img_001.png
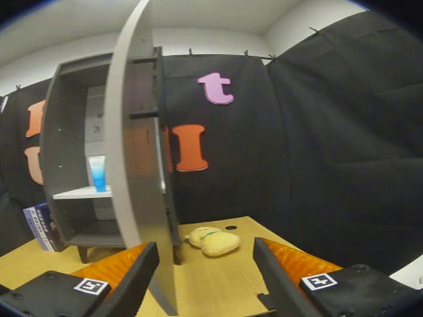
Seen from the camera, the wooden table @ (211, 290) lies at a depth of 44.2cm.
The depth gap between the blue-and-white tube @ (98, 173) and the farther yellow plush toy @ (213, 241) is 13.8cm.
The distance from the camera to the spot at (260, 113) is 124.3cm.
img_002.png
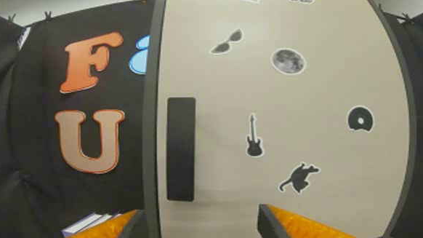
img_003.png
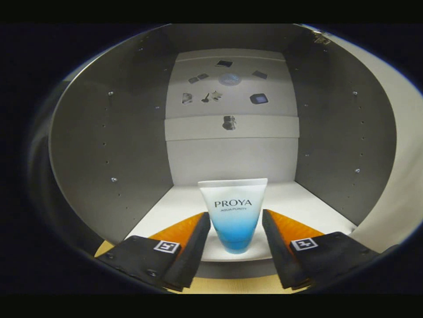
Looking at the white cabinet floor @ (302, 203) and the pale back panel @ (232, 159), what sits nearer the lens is the white cabinet floor.
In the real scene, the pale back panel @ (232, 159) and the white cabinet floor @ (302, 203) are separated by 24.4cm, point to point.
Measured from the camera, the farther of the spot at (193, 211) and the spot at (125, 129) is the spot at (193, 211).
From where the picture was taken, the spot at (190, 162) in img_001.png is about 117.3cm away.
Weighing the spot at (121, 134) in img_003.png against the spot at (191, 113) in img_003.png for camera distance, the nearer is the spot at (121, 134) in img_003.png.
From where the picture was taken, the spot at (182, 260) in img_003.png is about 6.2cm away.
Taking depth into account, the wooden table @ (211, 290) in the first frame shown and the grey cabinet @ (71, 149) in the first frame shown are 75.4cm apart.
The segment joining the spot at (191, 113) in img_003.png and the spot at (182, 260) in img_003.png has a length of 41.3cm.
